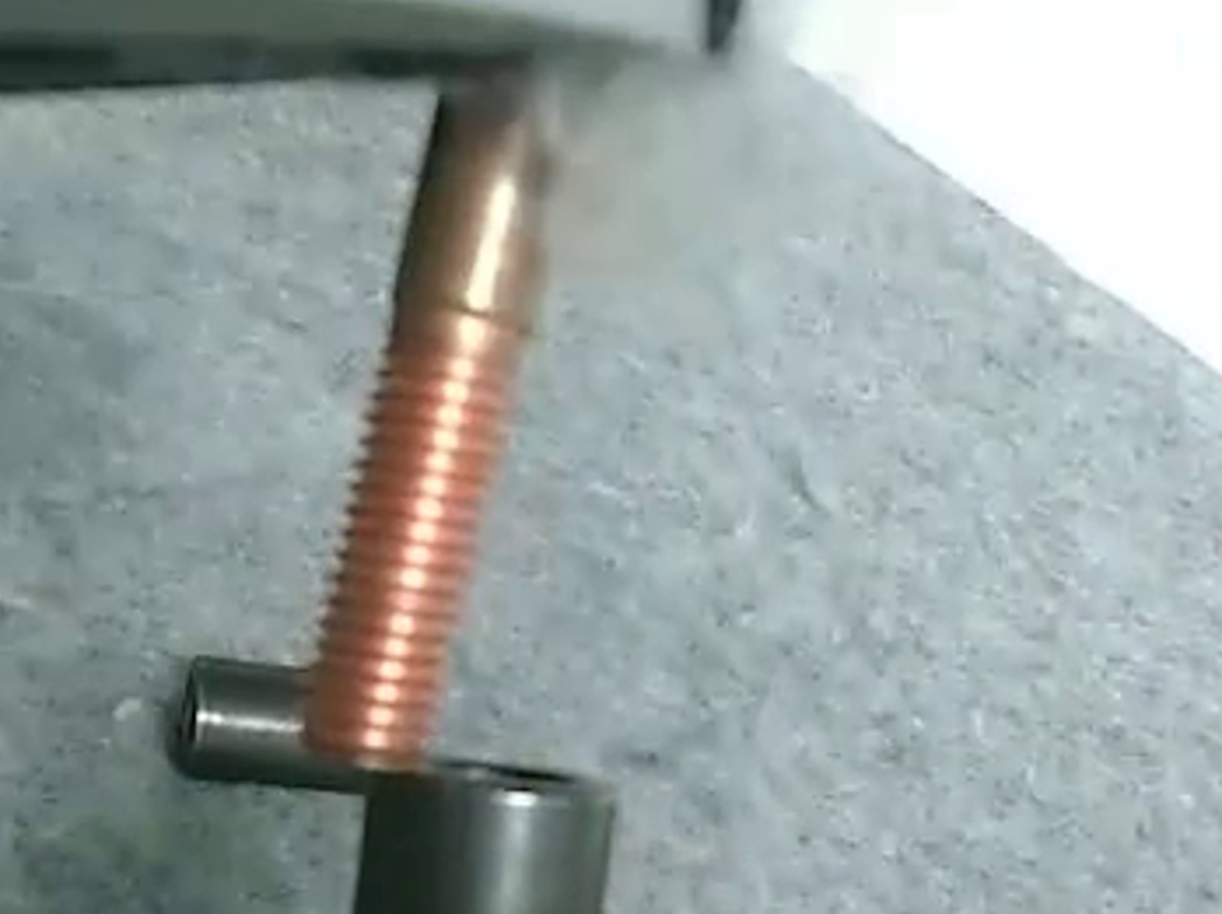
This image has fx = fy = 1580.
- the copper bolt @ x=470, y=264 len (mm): 48
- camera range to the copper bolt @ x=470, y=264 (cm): 11
